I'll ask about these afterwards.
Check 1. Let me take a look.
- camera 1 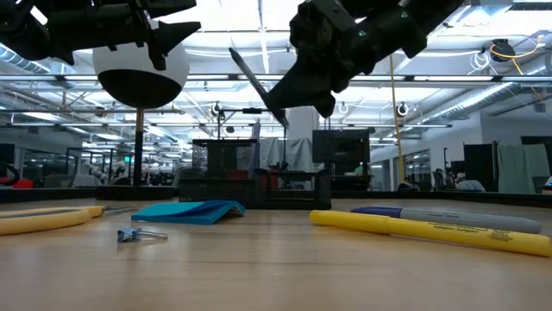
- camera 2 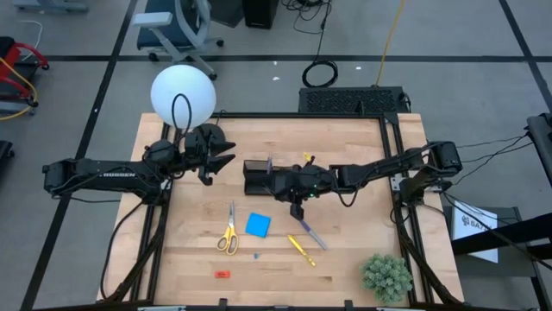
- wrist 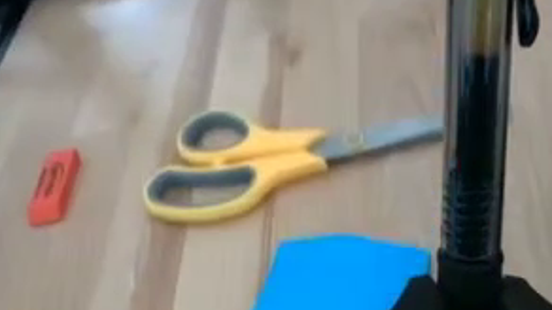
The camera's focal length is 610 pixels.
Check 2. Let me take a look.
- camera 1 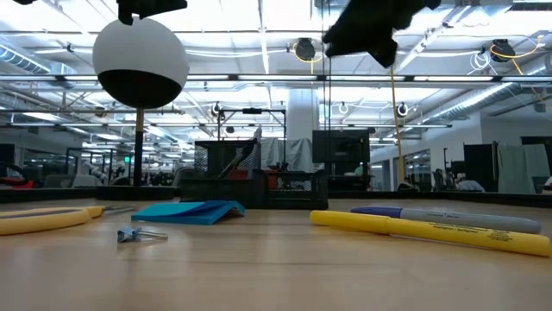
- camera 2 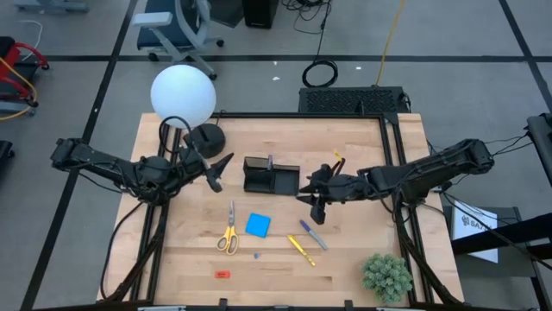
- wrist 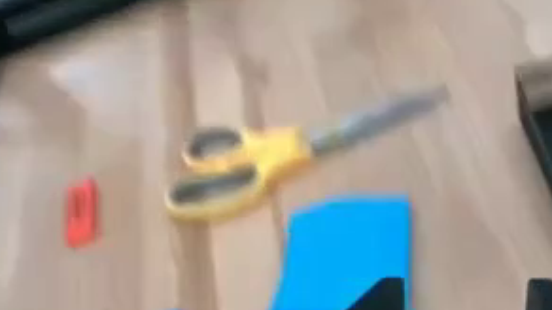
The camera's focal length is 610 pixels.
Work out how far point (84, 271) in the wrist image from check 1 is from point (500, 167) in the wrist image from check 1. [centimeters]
Close to 28.5 centimetres.
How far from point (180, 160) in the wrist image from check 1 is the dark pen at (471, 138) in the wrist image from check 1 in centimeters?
Roughly 28.8 centimetres.
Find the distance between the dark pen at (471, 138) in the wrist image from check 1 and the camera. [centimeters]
Roughly 8.4 centimetres.
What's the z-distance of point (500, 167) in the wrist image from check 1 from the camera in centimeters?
8.6 centimetres or so.
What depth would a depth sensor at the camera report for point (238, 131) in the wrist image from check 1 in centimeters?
About 35.4 centimetres from the camera.
